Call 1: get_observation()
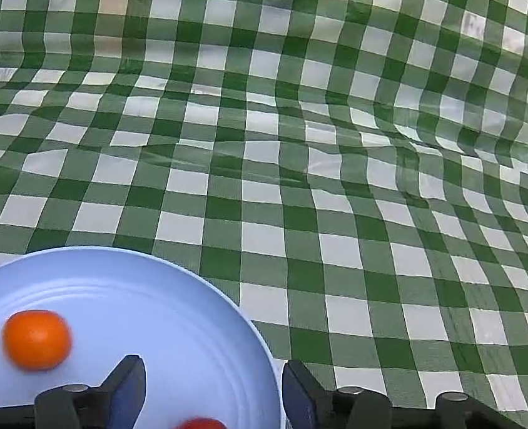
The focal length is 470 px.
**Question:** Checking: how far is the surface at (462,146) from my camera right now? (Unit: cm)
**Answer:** ~55.5 cm

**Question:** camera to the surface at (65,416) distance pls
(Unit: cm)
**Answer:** ~7.6 cm

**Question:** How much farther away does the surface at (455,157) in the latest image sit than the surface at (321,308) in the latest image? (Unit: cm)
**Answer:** ~17.9 cm

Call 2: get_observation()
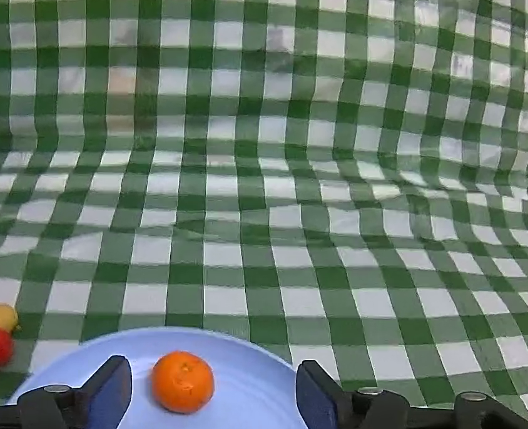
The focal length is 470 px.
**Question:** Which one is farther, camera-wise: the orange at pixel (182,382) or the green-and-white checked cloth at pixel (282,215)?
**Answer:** The green-and-white checked cloth

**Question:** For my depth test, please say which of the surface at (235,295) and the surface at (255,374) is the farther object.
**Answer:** The surface at (235,295)

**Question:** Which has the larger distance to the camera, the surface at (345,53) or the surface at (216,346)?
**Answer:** The surface at (345,53)

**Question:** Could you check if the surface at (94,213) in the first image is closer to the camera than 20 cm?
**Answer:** No

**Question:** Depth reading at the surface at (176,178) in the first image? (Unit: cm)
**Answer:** ~37.6 cm

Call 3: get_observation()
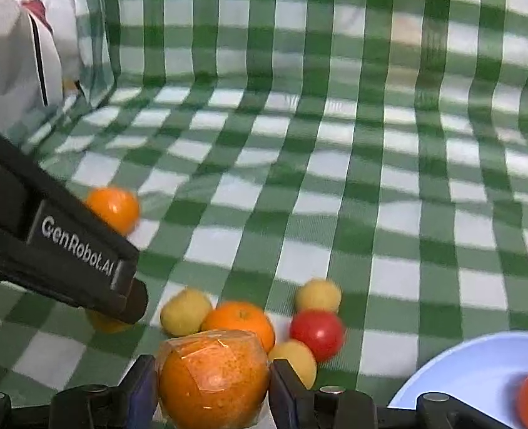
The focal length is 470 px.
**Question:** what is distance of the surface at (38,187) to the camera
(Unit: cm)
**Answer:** ~7.8 cm

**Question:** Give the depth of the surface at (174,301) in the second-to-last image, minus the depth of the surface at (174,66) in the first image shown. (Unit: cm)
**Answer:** -17.5 cm

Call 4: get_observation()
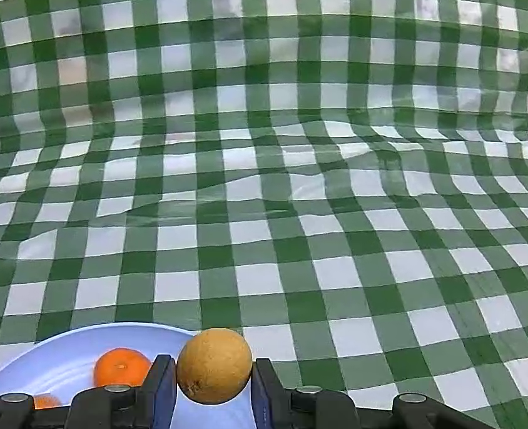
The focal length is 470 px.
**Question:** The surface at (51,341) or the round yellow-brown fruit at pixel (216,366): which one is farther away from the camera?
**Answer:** The surface at (51,341)

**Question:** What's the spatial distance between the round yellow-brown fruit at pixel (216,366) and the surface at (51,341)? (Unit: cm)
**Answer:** ~17.9 cm

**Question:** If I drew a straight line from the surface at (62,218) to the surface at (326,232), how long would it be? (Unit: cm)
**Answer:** ~23.8 cm

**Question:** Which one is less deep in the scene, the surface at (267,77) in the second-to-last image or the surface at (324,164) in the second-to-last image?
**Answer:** The surface at (324,164) in the second-to-last image

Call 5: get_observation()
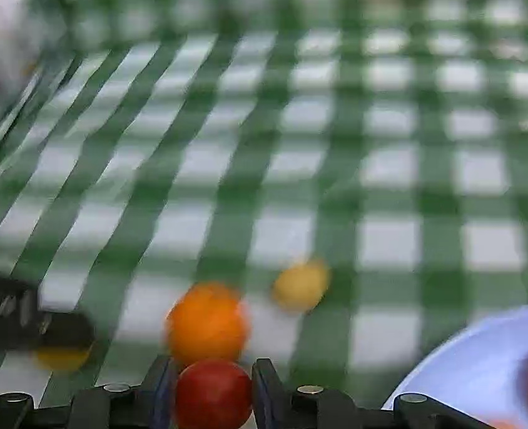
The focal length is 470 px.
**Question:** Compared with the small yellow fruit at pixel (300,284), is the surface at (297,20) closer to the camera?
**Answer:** No

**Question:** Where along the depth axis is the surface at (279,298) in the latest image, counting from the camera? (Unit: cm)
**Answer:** ~22.8 cm

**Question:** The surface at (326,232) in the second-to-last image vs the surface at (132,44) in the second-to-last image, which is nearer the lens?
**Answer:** The surface at (326,232) in the second-to-last image

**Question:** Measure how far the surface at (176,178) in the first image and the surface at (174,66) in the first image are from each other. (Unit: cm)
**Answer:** ~20.2 cm

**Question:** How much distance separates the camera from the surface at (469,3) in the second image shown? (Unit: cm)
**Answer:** ~52.4 cm

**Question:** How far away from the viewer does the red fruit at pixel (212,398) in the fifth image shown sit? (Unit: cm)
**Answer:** ~12.1 cm

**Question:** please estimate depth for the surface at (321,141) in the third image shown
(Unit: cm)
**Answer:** ~41.4 cm

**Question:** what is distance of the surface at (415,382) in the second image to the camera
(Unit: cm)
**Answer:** ~31.1 cm

